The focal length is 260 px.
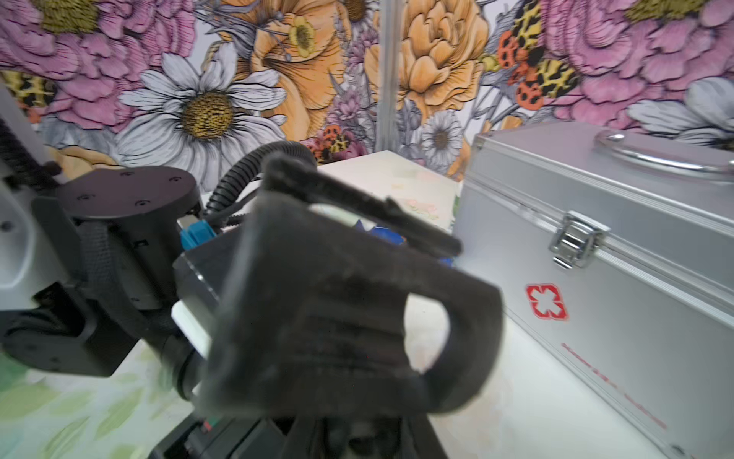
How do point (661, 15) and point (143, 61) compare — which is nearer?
point (661, 15)

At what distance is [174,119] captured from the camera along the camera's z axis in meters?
0.497

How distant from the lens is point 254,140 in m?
0.589

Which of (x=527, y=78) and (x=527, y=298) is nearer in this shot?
(x=527, y=298)

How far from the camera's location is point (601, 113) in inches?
14.22

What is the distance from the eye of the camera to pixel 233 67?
0.508 m

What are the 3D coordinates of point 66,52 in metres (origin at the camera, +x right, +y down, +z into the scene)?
(-0.449, -0.267, 0.392)

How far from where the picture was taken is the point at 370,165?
0.643 m

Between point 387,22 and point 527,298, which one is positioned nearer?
point 527,298

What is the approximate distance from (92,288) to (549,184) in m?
0.308

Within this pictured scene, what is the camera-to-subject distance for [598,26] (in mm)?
339

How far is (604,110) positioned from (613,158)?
233mm

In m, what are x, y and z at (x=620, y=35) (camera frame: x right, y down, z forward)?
(0.330, -0.242, 0.326)

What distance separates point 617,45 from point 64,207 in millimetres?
565

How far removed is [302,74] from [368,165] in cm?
24.1

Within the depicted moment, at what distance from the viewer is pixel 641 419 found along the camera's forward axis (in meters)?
0.195

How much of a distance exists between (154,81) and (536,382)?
27.19 inches

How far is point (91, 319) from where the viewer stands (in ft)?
0.514

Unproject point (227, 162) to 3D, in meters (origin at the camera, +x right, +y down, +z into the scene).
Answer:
(-0.301, -0.163, 0.580)

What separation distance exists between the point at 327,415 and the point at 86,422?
283 millimetres

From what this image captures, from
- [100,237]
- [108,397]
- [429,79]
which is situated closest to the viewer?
[100,237]

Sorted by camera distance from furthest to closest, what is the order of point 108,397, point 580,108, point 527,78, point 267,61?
point 267,61 → point 527,78 → point 580,108 → point 108,397

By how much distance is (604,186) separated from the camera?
18.0 centimetres
